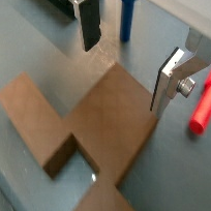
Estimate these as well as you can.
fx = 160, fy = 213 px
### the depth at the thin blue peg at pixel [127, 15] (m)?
about 0.195 metres

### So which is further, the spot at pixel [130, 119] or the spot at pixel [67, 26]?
the spot at pixel [67, 26]

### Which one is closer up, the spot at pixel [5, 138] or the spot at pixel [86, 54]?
the spot at pixel [5, 138]

